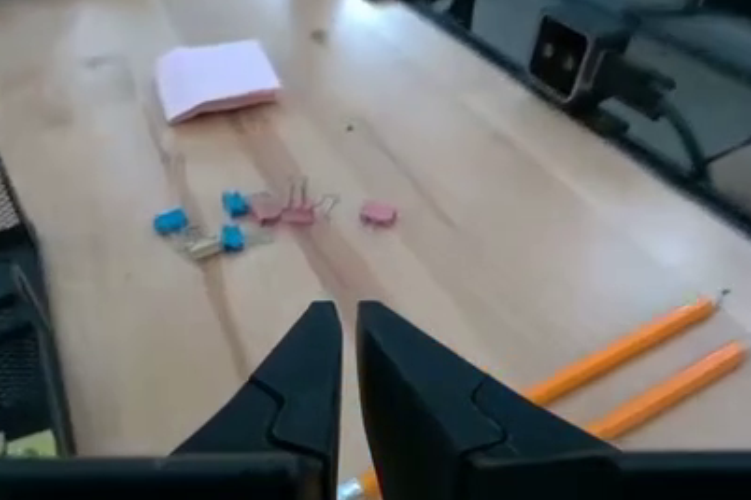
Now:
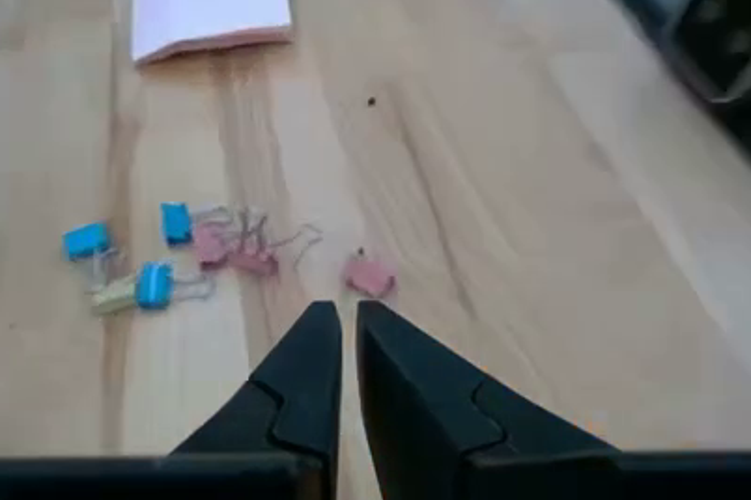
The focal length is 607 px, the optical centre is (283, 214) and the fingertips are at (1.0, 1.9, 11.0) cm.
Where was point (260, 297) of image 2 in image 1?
[309, 237]
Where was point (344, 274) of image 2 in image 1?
[362, 214]
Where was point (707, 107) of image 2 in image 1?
[561, 108]
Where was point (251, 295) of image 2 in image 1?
[302, 237]
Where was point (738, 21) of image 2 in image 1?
[565, 51]
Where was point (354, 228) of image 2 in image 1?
[359, 194]
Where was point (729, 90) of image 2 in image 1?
[570, 93]
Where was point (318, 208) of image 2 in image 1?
[331, 186]
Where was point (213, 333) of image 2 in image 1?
[283, 260]
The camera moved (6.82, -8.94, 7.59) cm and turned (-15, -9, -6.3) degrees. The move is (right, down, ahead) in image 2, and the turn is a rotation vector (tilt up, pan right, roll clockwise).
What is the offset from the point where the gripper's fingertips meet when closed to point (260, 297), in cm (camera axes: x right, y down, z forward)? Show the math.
In image 1: (309, 237)
Lens distortion: small
Corrected for the turn = (309, 237) rotated by (15, 9, 6.3) degrees = (414, 83)
Parallax in y = 83 − 297 = -214 px
Pixels from centre = 83 − 214 = -131 px
Depth = (focal length × move down − pixels from centre × move ahead) / parallax = (607 × (-8.94) − (-131) × 7.59) / (-214) = (-5426.58 − (-994.29)) / (-214) = -4432.29 / (-214) = 20.7 cm
Right of the camera = (x − centre x) × depth / focal length = (260 − 283) × 20.7 / 607 = -0.8 cm
Down from the camera = (y − centre y) × depth / focal length = (297 − 214) × 20.7 / 607 = 2.8 cm
Offset = (right, down, depth) − fingertips = (-0.8, 2.8, 20.7) − (1.0, 1.9, 11.0) = (-1.8, 0.9, 9.7) cm
Between the fingers? no
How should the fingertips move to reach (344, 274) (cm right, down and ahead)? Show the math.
In image 1: (362, 214)
Lens distortion: small
Corrected for the turn = (362, 214) rotated by (15, 9, 6.3) degrees = (475, 64)
Parallax in y = 64 − 274 = -210 px
Pixels from centre = 64 − 214 = -150 px
Depth = (focal length × move down − pixels from centre × move ahead) / parallax = (607 × (-8.94) − (-150) × 7.59) / (-210) = (-5426.58 − (-1138.5)) / (-210) = -4288.08 / (-210) = 20.4 cm
Right of the camera = (x − centre x) × depth / focal length = (344 − 283) × 20.4 / 607 = 2.1 cm
Down from the camera = (y − centre y) × depth / focal length = (274 − 214) × 20.4 / 607 = 2.0 cm
Offset = (right, down, depth) − fingertips = (2.1, 2.0, 20.4) − (1.0, 1.9, 11.0) = (1.1, 0.1, 9.4) cm
Between the fingers? no
